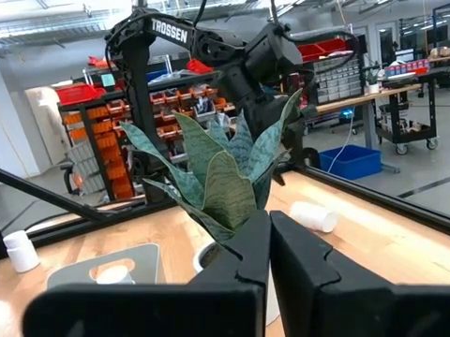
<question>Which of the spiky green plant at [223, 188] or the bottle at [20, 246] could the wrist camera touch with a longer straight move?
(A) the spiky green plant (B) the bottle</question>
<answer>(B)</answer>
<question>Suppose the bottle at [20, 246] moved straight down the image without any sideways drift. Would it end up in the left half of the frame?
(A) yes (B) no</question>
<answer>(A)</answer>
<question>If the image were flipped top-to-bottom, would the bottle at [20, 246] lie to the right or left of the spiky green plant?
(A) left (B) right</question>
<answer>(A)</answer>
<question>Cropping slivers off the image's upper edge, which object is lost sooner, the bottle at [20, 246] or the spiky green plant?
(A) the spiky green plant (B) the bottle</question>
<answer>(A)</answer>
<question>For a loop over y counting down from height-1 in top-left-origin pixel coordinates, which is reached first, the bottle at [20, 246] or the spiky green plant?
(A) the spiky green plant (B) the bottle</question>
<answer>(B)</answer>
